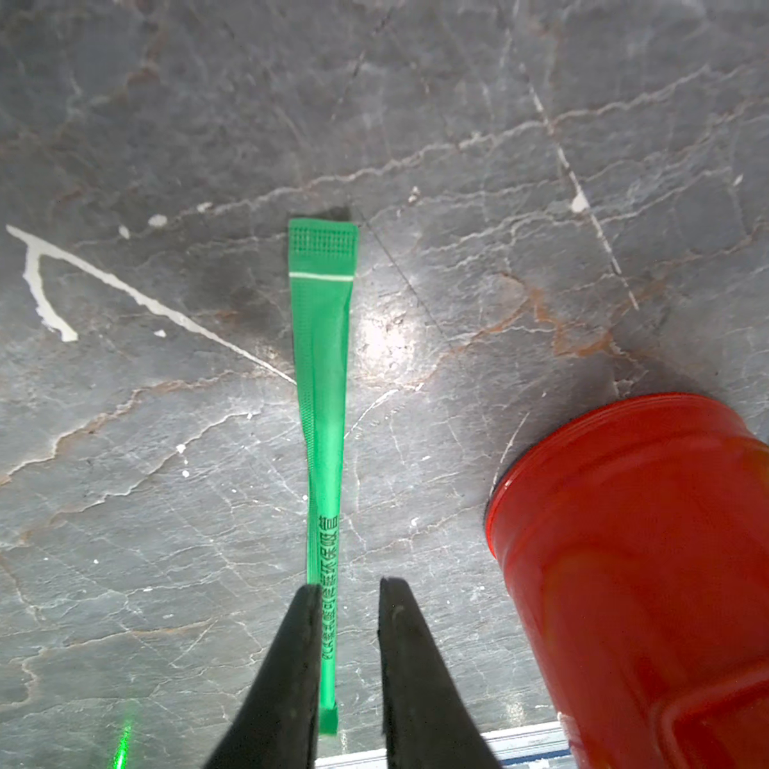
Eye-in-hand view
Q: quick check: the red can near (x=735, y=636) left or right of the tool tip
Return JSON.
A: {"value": "right"}
